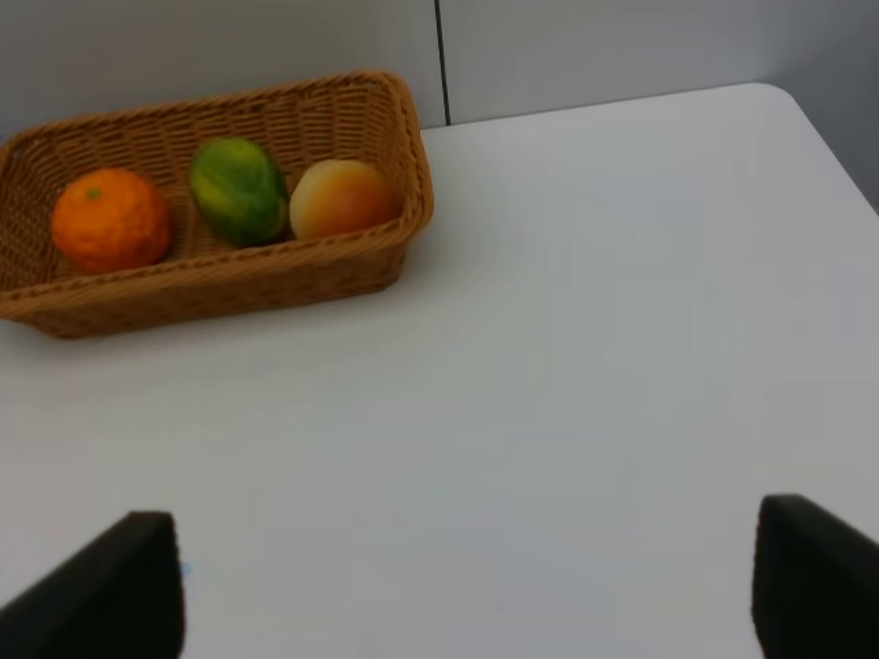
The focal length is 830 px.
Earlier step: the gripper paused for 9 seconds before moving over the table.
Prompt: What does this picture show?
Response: A brown woven basket holding an orange round item, a green oblong item and a bun-like item sits on a white table, with two dark gripper fingers at the lower corners.

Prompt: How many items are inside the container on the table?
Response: Three items.

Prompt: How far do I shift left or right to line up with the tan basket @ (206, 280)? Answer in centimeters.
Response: 14.1 cm left

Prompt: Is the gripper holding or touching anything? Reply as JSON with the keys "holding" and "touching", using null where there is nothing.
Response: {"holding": null, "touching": null}

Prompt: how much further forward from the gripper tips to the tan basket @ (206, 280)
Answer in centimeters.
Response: around 37.1 cm

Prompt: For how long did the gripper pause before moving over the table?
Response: The gripper paused for 9 seconds.

